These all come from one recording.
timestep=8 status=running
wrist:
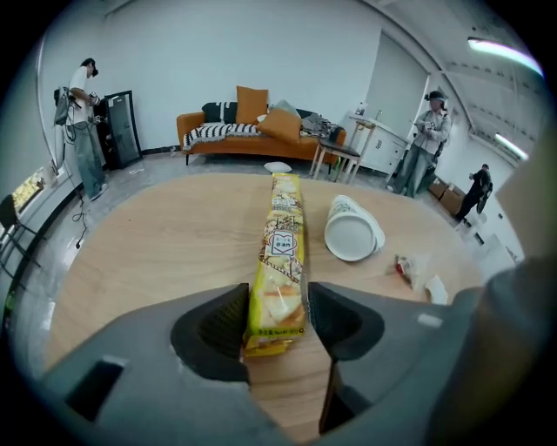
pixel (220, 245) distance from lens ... 0.13 m
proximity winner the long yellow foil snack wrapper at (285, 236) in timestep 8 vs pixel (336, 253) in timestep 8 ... the long yellow foil snack wrapper at (285, 236) in timestep 8
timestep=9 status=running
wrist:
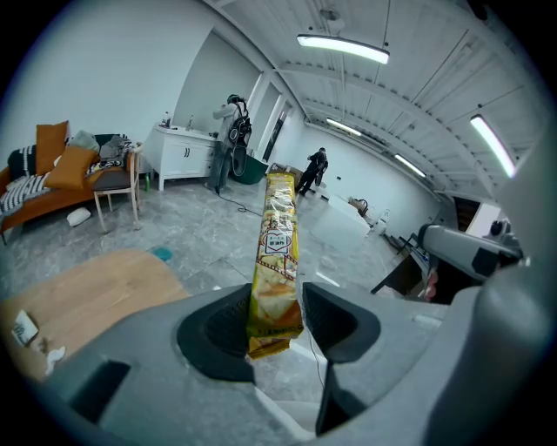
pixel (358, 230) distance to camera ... 1.77 m
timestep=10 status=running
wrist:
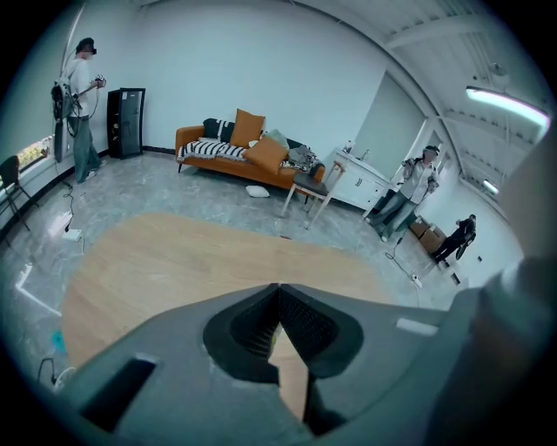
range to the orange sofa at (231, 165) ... 1.30 m
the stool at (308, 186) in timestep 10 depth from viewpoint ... 1.09 m
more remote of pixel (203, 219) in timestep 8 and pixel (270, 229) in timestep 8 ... pixel (203, 219) in timestep 8
